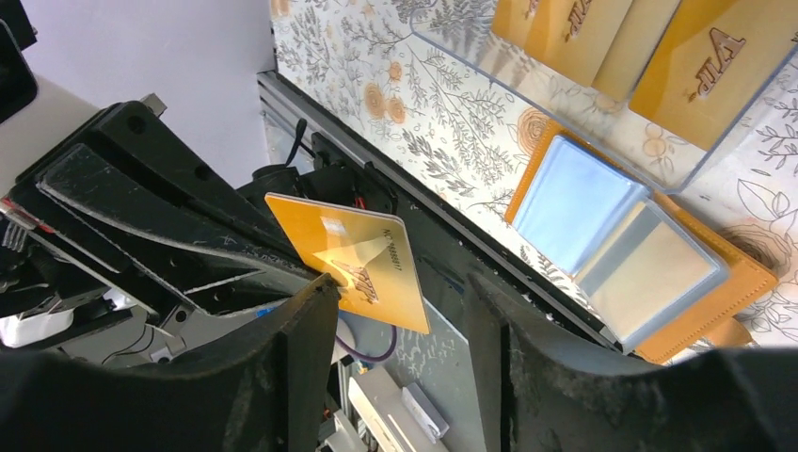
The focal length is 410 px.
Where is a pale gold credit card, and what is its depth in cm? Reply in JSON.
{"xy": [726, 42], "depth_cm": 18.6}
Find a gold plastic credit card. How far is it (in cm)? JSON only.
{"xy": [350, 242], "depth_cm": 14.9}
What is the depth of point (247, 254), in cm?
17.5
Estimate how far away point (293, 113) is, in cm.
64.5
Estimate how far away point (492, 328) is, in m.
0.101
